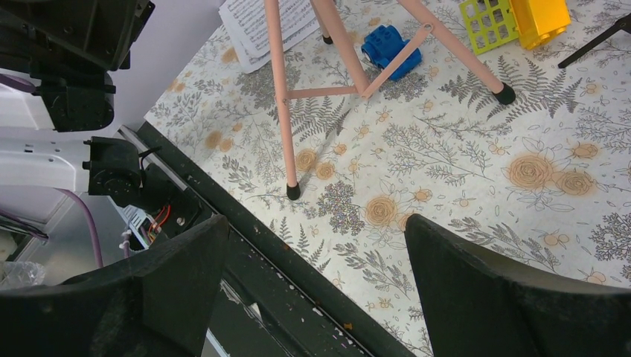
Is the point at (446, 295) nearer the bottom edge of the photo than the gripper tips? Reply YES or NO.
YES

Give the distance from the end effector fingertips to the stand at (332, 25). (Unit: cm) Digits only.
28.3

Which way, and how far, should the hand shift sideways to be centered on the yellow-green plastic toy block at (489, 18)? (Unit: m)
0.230 right

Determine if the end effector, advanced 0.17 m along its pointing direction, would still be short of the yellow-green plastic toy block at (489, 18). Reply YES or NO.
YES

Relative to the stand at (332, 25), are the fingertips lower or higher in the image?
lower

